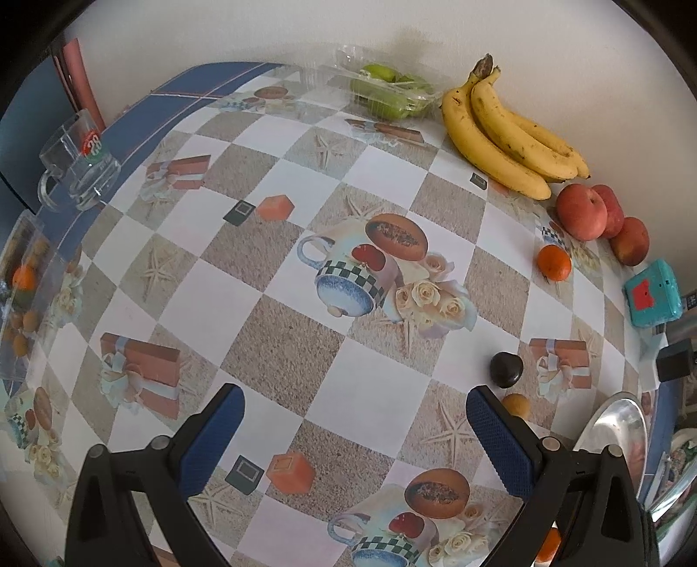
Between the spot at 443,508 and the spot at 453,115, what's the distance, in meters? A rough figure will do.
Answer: 0.38 meters
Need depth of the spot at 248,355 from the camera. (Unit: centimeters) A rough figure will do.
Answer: 17 centimeters
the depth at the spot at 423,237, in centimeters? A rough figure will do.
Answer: 21 centimeters
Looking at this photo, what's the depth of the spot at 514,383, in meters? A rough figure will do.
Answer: 0.17 meters
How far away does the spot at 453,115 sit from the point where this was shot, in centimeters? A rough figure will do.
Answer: 23 centimeters
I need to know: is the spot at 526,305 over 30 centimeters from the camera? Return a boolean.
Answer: False
